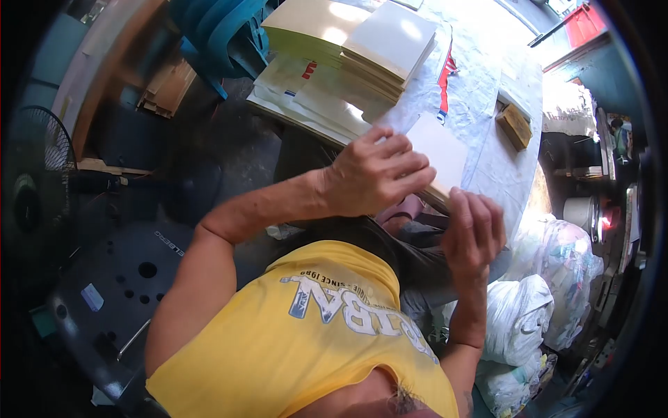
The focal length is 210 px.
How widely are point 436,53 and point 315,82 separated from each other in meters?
0.26

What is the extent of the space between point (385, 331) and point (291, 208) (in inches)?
7.68

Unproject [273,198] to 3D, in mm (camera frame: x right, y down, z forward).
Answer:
(-69, -5, 273)

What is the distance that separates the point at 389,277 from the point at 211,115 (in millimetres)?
1312

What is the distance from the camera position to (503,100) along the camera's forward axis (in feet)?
0.97

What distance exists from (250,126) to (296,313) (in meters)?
1.15

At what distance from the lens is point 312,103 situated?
0.32 metres

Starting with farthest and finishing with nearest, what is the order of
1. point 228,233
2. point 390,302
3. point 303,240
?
point 303,240 → point 390,302 → point 228,233

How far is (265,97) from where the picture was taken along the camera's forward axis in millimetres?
332

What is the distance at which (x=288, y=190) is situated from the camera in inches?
10.49

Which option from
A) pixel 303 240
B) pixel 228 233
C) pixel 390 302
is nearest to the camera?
pixel 228 233

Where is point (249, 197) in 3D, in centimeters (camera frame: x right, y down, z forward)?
(-10.9, -0.8, 28.8)

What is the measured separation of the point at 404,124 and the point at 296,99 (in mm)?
184

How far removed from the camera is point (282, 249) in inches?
20.39

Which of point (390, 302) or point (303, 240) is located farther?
point (303, 240)

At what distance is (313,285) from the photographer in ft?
0.86

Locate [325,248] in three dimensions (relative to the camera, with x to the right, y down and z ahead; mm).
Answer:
(-2, 92, 421)

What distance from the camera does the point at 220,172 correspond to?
1110 mm

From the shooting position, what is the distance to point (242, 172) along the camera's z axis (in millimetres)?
1120

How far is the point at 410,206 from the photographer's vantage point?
2.482 feet

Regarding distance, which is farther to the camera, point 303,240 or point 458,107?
point 303,240

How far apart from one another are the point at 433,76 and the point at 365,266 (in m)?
0.39
